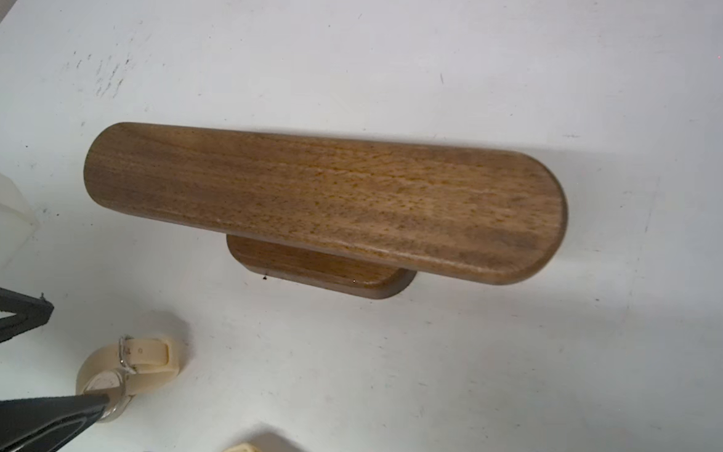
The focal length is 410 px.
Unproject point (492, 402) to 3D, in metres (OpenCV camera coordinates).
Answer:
(0.065, 0.083, 0.210)

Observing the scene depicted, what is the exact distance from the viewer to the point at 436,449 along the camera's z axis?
8.11 inches

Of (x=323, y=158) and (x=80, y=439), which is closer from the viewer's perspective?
(x=323, y=158)

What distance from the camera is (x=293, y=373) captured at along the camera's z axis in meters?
0.240

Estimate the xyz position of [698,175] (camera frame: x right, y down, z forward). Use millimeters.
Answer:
(181, -25, 239)

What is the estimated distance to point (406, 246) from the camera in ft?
0.562

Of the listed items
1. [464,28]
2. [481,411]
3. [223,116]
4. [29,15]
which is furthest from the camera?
[29,15]

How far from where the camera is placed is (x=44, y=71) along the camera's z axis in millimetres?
466

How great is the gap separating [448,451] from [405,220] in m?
0.113

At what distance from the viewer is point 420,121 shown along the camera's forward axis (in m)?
0.301

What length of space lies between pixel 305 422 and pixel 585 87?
26.2cm

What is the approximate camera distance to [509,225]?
162 millimetres

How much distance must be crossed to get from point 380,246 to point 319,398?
10.5 centimetres

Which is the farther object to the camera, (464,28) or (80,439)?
(464,28)

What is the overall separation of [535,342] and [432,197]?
101 mm

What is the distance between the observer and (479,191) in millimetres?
169

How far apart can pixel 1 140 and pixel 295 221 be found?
44.0cm

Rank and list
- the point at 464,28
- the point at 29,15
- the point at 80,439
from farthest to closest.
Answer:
the point at 29,15
the point at 464,28
the point at 80,439

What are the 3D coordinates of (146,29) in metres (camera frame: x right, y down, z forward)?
(-0.238, -0.201, 0.449)

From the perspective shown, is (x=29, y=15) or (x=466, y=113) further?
(x=29, y=15)

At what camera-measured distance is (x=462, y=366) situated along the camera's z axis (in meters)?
0.221

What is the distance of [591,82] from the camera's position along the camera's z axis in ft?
0.925

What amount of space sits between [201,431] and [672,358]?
25.0 centimetres
